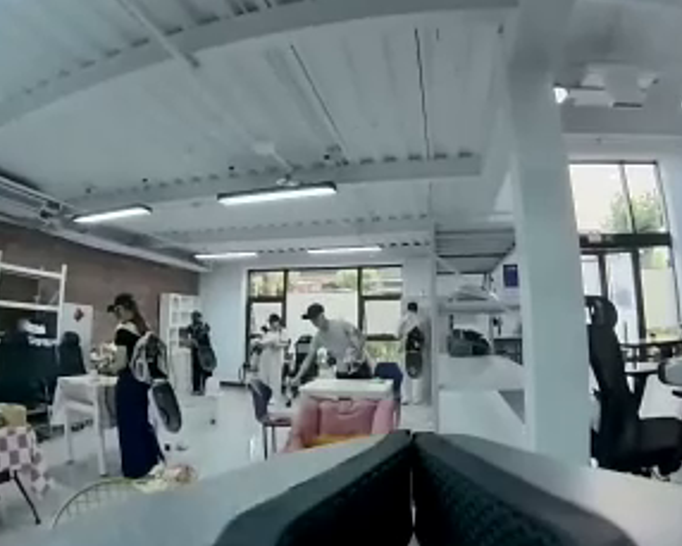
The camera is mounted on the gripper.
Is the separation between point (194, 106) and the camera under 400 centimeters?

Yep.

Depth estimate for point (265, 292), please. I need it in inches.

210.8 inches.

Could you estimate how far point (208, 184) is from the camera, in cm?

402.1 centimeters.

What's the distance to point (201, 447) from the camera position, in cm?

385.9 centimeters.

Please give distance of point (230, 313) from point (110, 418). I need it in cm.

266.0 centimeters.

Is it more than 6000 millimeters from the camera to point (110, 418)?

Nope.

